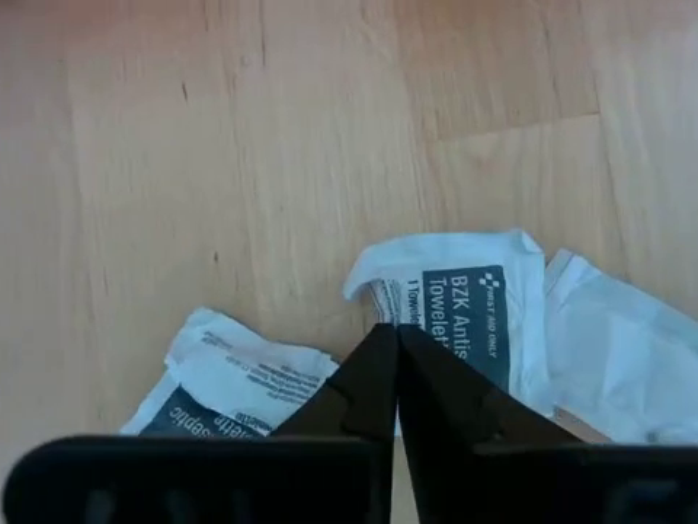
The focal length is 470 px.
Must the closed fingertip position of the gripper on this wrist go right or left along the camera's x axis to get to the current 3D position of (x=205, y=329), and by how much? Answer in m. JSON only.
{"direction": "left", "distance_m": 0.050}

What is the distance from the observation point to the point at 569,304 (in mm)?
120

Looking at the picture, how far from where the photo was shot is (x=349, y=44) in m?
0.131

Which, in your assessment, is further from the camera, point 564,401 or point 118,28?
point 118,28

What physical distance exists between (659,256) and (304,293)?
9.5cm

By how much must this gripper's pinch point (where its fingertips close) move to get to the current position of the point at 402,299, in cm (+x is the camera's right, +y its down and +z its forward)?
(0.3, -1.0, 1.4)

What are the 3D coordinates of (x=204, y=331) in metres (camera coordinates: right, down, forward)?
(-0.040, 0.019, 0.131)

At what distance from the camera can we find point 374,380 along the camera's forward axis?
76mm

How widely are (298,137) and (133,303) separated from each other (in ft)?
0.220

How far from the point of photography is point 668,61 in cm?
12.1

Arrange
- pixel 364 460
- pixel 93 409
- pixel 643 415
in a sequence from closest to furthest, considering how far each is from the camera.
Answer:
pixel 364 460, pixel 643 415, pixel 93 409

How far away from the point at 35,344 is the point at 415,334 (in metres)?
0.114

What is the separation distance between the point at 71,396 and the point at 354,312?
0.087 meters

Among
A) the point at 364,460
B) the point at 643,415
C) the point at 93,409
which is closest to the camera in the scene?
the point at 364,460

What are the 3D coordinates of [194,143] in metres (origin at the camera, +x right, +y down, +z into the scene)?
(-0.044, -0.034, 0.135)

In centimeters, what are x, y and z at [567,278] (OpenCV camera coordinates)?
(5.7, 0.4, 12.1)

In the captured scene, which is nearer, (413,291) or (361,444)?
(361,444)

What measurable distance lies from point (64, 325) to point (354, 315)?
0.085 meters

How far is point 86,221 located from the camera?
13.8 cm

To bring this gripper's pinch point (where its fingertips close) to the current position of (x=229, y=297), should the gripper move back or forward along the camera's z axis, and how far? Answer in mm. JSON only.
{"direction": "forward", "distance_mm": 23}

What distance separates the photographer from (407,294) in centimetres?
12.3

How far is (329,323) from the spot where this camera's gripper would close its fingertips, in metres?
0.026

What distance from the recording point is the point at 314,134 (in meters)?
0.131

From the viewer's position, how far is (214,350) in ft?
0.426

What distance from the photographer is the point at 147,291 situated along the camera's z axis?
0.135 m
